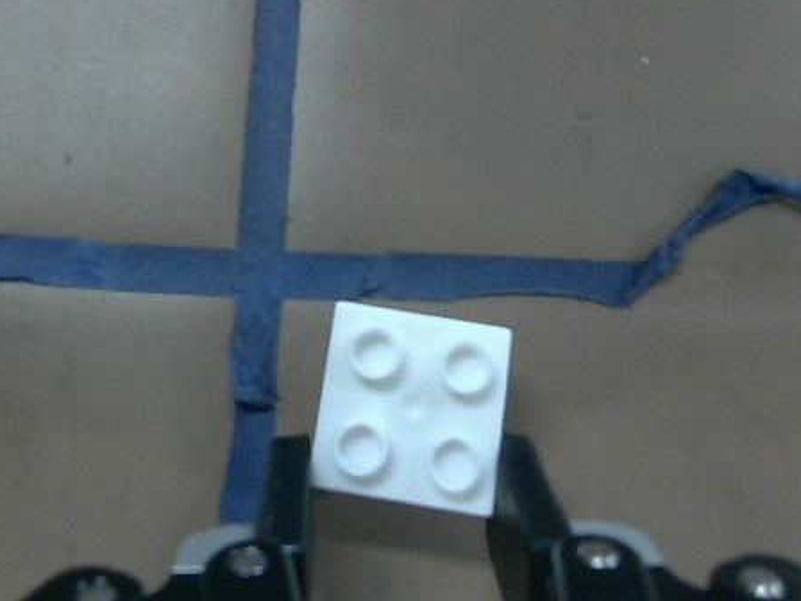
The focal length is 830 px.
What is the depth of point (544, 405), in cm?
16.9
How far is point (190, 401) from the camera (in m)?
0.168
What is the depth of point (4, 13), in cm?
18.6
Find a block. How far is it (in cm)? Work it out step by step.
Position in the image: (412, 408)
Opposite edges: (398, 500), (428, 315)
Size in the image = √((428 - 398)² + (500 - 315)²) = 187 px
True size ≈ 3.2 cm
Depth = focal length × true size / size in the image = 830 × 3.2 / 187 = 14.2 cm
